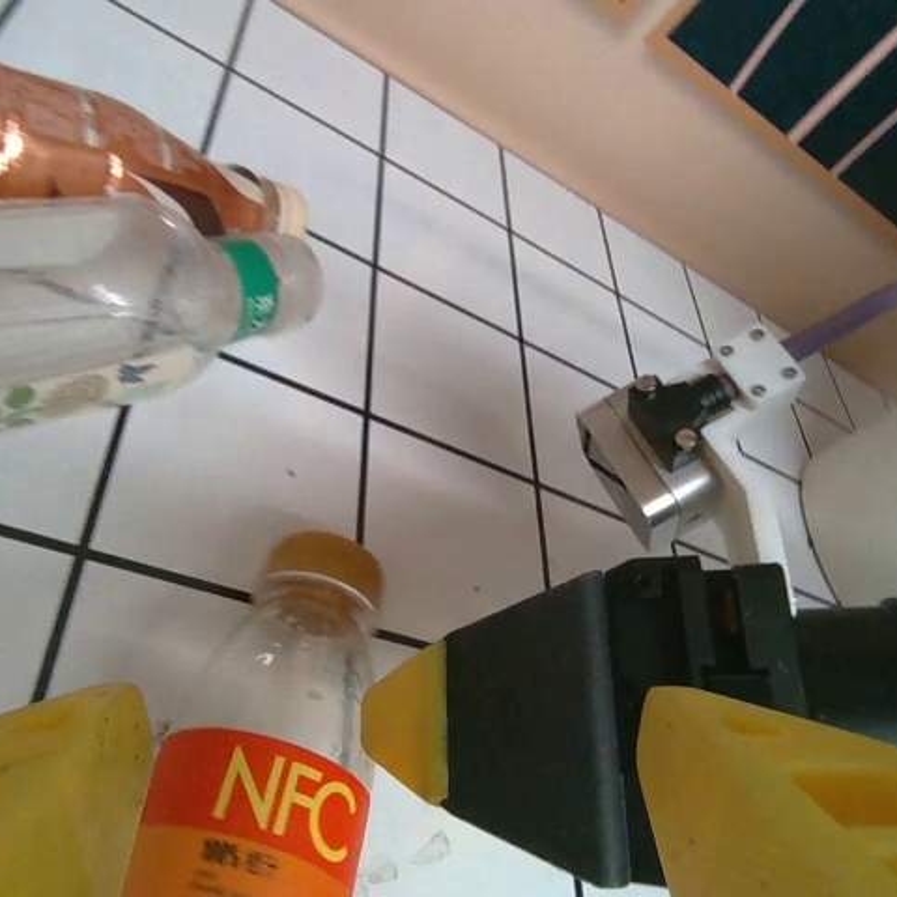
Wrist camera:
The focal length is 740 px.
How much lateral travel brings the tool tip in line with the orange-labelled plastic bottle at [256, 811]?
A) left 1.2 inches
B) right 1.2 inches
A) left 1.2 inches
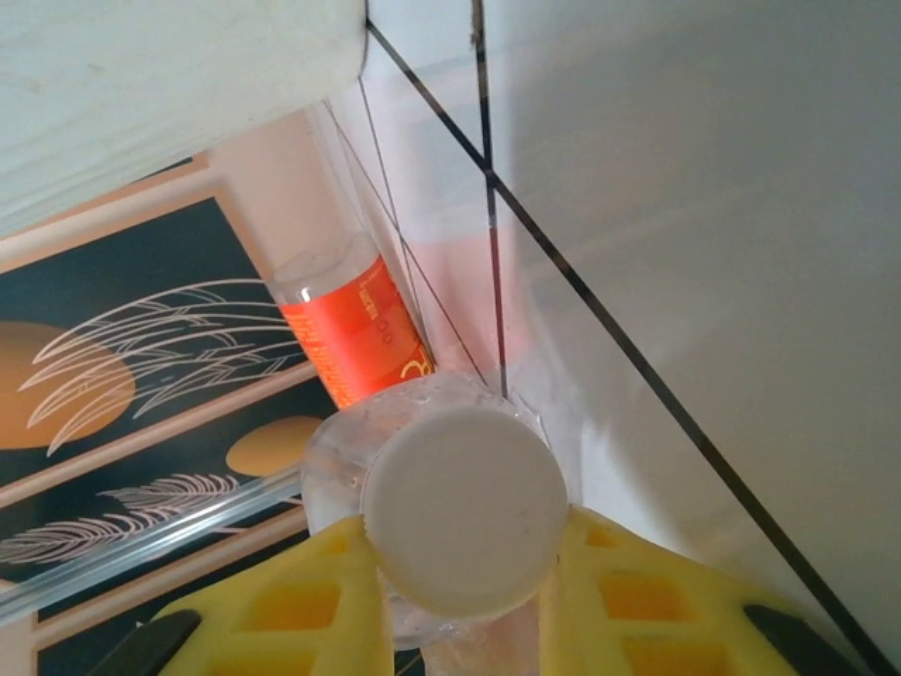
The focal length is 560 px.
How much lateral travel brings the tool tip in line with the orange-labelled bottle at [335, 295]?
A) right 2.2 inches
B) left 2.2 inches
B) left 2.2 inches
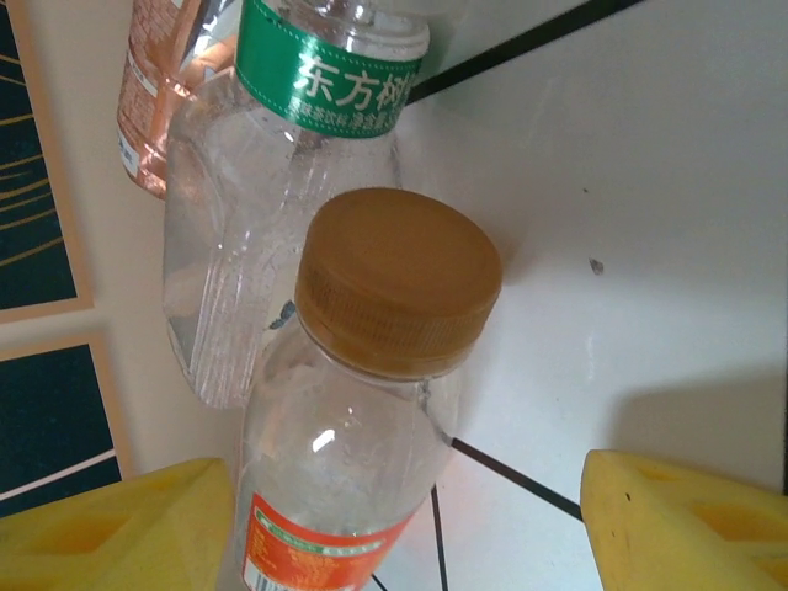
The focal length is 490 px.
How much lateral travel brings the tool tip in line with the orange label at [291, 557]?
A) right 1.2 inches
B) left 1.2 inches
B) left 1.2 inches
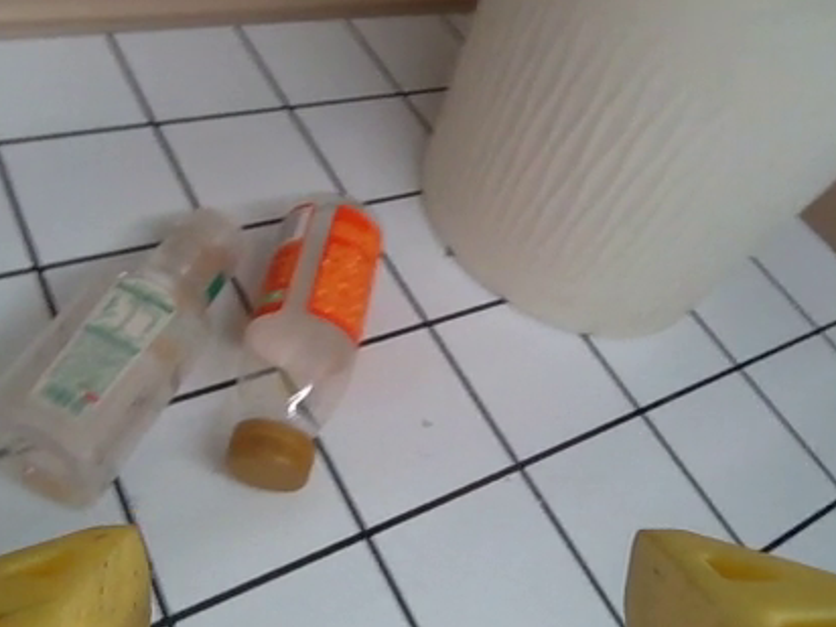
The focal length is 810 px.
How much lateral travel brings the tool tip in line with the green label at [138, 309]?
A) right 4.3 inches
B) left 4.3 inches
B) left 4.3 inches
